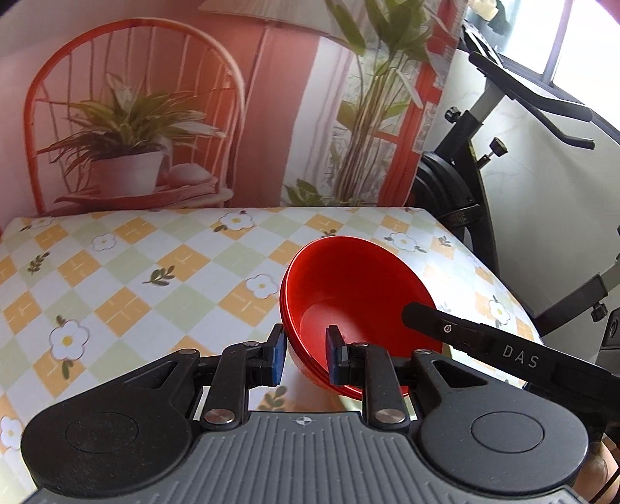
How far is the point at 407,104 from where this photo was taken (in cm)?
60.5

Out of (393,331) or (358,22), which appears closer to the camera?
(393,331)

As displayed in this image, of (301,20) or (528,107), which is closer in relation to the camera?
(301,20)

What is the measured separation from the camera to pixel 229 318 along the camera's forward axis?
1.096 ft

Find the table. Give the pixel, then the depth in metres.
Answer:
(155, 271), 0.353 metres

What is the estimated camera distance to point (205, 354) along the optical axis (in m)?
0.292

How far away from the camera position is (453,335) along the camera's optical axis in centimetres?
15.6

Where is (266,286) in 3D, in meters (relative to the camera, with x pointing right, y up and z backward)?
(-0.051, -0.033, -0.383)

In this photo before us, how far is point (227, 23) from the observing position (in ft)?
1.081

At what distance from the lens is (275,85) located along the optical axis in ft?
1.512

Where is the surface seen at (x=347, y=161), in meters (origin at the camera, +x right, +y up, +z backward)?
(0.101, 0.239, -0.666)

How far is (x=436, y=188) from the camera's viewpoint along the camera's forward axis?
0.818 metres

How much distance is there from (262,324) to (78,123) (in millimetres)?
442

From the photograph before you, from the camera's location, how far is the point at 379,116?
0.605 metres

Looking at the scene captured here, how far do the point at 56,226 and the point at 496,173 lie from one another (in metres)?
1.284

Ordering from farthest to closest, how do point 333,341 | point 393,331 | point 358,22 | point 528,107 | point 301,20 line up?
point 528,107 → point 358,22 → point 301,20 → point 393,331 → point 333,341

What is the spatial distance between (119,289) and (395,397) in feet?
1.189

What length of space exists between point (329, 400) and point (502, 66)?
993 millimetres
